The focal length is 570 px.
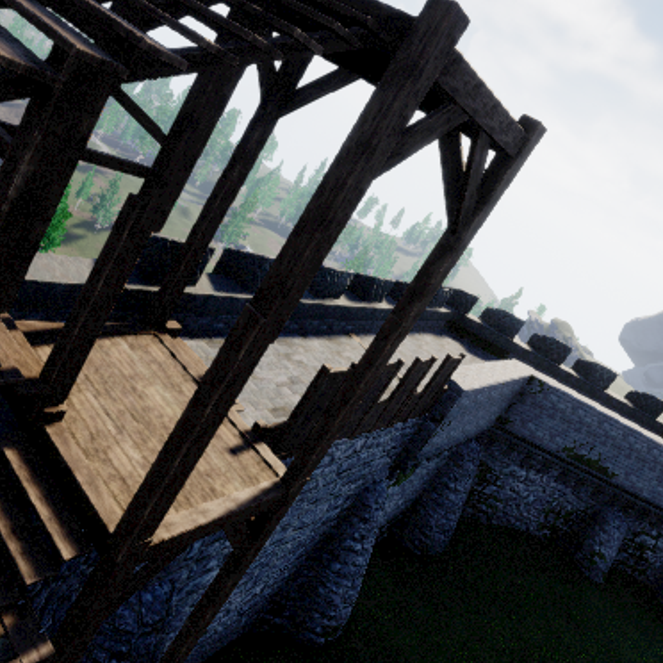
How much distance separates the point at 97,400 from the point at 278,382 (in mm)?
5455

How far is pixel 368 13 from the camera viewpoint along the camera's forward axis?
4.57 m

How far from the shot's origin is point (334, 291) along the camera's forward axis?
16585 millimetres

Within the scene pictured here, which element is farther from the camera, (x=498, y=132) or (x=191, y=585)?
(x=191, y=585)

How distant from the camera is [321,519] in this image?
52.0 feet

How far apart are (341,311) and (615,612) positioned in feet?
62.8

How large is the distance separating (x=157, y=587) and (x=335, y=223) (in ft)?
27.0

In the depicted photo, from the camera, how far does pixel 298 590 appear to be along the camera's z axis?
1759 centimetres

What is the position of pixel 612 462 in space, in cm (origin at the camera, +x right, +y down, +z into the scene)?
(1205, 548, 2574)

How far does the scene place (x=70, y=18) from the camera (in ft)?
11.2

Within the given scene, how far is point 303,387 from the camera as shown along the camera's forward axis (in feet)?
43.8

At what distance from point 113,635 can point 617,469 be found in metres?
22.6

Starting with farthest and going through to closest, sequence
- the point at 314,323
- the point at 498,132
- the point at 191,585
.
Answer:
the point at 314,323, the point at 191,585, the point at 498,132

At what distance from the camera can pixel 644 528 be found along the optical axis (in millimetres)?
28322

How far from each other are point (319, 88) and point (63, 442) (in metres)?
6.11

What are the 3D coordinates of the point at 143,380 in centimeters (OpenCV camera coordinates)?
(-292, 72, 886)

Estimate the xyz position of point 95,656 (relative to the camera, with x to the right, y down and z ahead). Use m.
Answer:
(-3.94, 5.33, 9.99)

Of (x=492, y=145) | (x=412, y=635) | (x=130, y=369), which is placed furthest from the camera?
(x=412, y=635)

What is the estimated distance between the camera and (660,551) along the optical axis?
29066 millimetres

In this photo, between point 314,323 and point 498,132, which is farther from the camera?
point 314,323

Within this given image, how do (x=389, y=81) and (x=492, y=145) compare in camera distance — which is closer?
(x=389, y=81)

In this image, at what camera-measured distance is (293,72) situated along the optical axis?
8592 millimetres

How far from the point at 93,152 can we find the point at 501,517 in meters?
26.0
